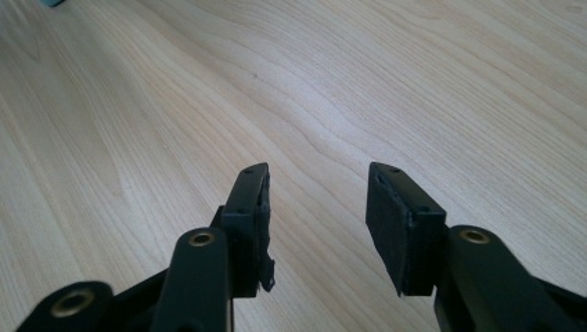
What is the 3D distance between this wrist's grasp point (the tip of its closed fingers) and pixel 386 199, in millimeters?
32

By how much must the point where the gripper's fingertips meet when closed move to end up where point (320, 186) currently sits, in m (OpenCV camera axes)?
(0.007, 0.003, 0.059)

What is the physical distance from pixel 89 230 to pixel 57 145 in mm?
67

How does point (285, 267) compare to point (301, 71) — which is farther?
point (301, 71)

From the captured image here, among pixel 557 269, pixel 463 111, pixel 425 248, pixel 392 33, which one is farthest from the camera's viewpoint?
pixel 392 33

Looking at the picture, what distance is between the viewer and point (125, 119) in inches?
7.79

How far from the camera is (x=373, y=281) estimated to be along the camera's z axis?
152 millimetres

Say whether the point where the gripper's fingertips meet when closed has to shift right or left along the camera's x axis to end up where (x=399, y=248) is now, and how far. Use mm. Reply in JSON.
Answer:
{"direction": "right", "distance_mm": 19}

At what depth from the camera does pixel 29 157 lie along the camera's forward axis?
0.639ft

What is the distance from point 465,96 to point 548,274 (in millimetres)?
105

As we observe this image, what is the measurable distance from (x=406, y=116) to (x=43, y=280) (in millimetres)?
227

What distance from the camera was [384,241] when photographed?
0.088 meters

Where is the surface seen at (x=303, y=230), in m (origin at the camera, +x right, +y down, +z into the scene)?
(0.006, 0.034, 0.163)

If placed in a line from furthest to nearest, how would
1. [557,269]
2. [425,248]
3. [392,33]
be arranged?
[392,33] > [557,269] > [425,248]

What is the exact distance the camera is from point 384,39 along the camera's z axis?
0.204 m

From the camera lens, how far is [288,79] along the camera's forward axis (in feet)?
0.651

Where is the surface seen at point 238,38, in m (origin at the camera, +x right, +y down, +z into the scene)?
(-0.038, -0.092, 0.214)

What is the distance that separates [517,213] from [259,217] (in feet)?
0.490

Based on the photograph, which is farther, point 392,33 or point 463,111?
point 392,33

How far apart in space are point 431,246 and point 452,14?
0.199 m

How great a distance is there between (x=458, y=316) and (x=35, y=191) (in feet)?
0.757

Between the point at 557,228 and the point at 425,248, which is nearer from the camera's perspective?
the point at 425,248

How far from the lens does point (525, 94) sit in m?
0.180

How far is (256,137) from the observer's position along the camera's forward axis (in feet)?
0.608

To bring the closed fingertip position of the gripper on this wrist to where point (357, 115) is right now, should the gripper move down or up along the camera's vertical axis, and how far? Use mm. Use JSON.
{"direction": "up", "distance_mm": 40}

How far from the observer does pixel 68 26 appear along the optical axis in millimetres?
235

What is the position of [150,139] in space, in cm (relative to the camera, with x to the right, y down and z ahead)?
(-9.0, -1.8, 19.1)
